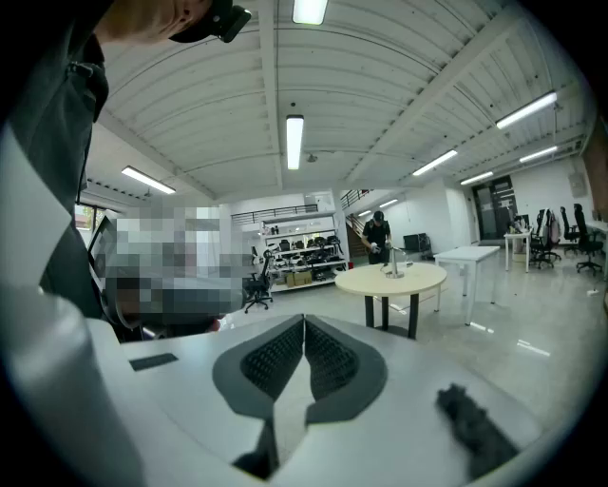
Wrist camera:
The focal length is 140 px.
What distance is the point at <432, 188> from the camera at? No need to be exact. Reply in plain English. About 3.9 meters from the camera.
The lamp at <393, 266> and the point at <193, 172>: distance? No need to be exact. Reply in plain English. Estimated: 3.7 meters.
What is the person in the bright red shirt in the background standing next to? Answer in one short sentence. The person in the background is wearing black, not bright red, and is standing by a table.
Can you estimate how far the point at <426, 243> is from the point at <311, 132>? No need to be exact. Reply in plain English. About 5.4 meters.
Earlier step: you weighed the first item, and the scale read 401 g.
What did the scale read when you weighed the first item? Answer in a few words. 401 g
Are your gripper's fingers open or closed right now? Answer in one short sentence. The gripper is closed, with its fingertips together.
Along the optical axis, what's the offset from the lamp at <393, 266> to the point at <216, 161>? No need to be exact. Reply in plain English. The point at <216, 161> is 1.1 meters farther back.
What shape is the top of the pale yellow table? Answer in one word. Round
